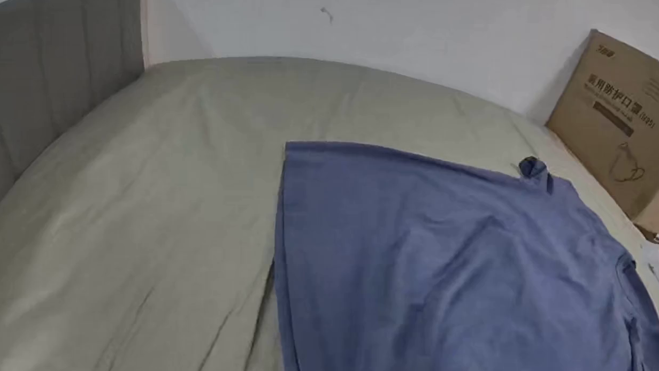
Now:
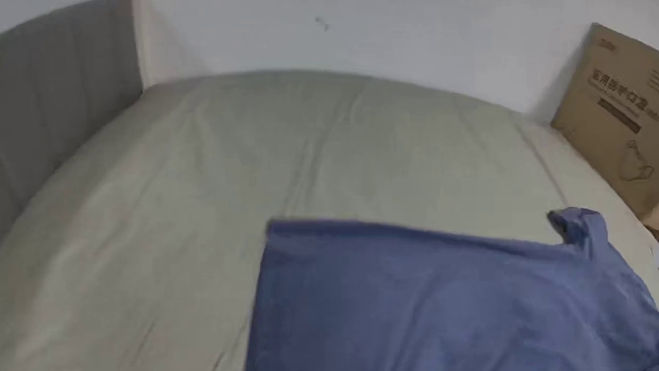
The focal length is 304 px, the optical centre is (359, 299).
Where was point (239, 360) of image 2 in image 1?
[246, 320]
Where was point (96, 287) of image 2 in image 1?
[95, 248]
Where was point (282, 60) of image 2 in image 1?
[286, 47]
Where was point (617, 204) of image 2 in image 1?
[608, 203]
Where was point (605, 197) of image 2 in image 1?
[597, 196]
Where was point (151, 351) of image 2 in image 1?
[152, 311]
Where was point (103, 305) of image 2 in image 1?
[101, 266]
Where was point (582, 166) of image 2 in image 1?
[575, 166]
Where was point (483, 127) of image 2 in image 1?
[481, 122]
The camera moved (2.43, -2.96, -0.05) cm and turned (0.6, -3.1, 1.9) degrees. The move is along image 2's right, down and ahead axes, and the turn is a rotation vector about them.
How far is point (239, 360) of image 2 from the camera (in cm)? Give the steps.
Match in image 1: (246, 320)
Lens distortion: too large to triangulate
Depth by eye ≈ 25.0 cm
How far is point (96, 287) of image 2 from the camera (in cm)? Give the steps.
Match in image 1: (95, 248)
Lens distortion: too large to triangulate
Depth by eye ≈ 26.4 cm
